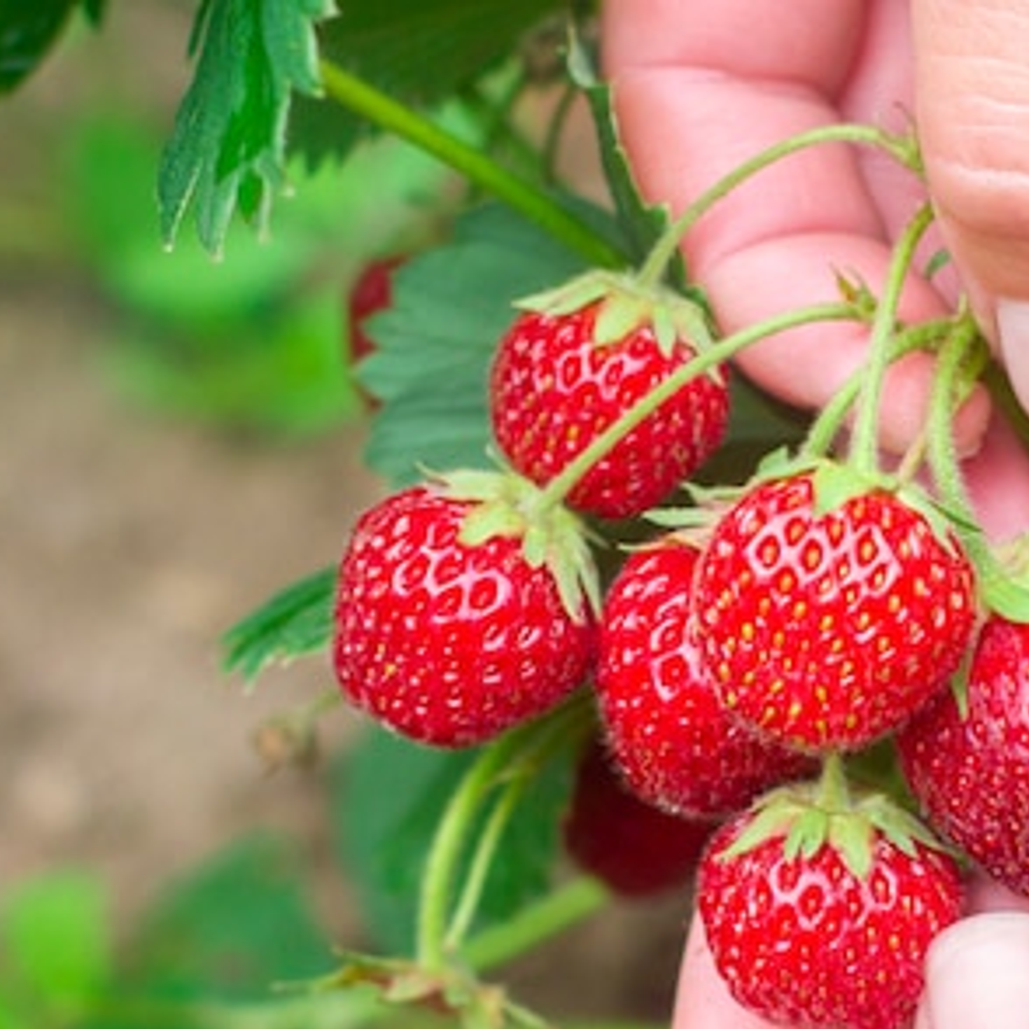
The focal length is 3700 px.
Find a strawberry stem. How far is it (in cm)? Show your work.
Location: (687, 379)
Edge pixels: (537, 498), (852, 302)
Size in pixels = √((852 − 537)² + (498 − 302)²) = 371 px
Actual size ≈ 2.8 cm
Distance = focal length × actual size ÷ size in pixels = 3700 × 2.8 ÷ 371 = 27.9 cm
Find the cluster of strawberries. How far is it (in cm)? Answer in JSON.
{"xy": [768, 666], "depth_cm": 26.8}
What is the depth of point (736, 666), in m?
0.27
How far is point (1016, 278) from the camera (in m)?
0.28
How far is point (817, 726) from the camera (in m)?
0.27
